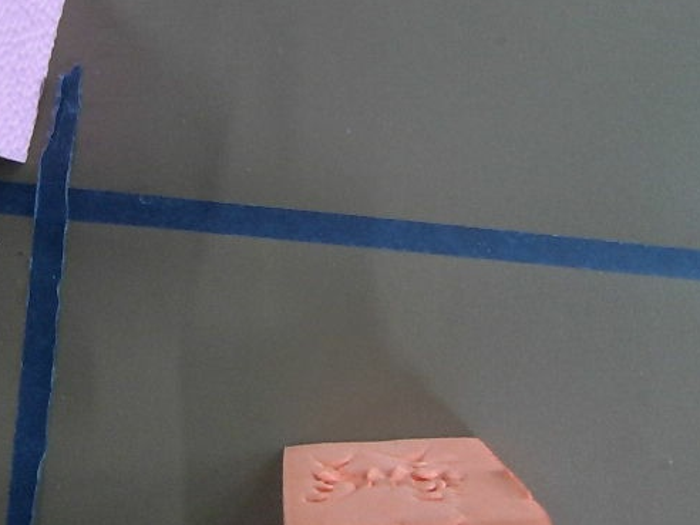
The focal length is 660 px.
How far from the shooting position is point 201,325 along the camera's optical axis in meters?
0.202

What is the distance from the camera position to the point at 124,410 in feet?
0.658

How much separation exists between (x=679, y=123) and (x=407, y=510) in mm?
152

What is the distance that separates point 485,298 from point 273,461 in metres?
0.084

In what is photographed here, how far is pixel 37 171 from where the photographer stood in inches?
7.68

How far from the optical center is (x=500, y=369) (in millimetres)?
213

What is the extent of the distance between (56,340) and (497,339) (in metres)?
0.136

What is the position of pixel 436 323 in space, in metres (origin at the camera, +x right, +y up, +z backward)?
(0.027, -0.019, -0.210)

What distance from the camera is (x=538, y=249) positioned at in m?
0.212

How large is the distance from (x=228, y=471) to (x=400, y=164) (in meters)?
0.109

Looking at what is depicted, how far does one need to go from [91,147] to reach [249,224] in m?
0.052

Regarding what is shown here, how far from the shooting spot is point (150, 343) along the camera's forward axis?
0.201 m

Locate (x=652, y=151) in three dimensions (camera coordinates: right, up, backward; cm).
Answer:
(9.9, 3.6, -21.5)

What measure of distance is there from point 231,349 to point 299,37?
3.87 inches

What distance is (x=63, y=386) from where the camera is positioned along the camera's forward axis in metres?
0.199

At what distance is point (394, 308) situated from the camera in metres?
0.208

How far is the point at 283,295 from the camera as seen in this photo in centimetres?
20.4

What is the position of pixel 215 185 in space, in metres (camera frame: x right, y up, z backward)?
(-0.041, 0.024, -0.201)

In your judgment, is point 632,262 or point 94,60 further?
point 632,262
